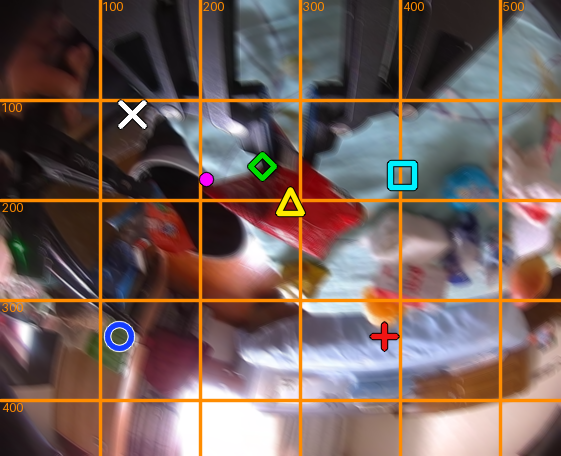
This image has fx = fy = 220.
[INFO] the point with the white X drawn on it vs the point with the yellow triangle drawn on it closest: the point with the yellow triangle drawn on it
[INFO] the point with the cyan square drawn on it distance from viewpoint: 16 cm
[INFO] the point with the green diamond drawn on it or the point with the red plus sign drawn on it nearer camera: the point with the green diamond drawn on it
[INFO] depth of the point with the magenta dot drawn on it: 21 cm
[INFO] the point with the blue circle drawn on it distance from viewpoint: 94 cm
